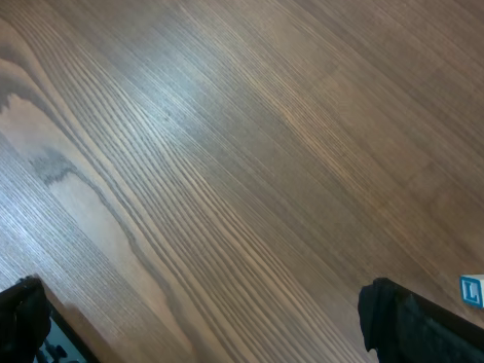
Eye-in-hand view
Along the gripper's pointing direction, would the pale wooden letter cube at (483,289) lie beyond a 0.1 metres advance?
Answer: yes
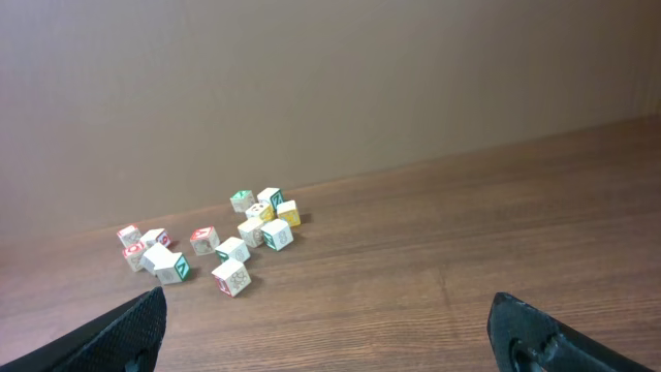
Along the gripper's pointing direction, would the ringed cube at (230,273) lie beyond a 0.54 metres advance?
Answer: no
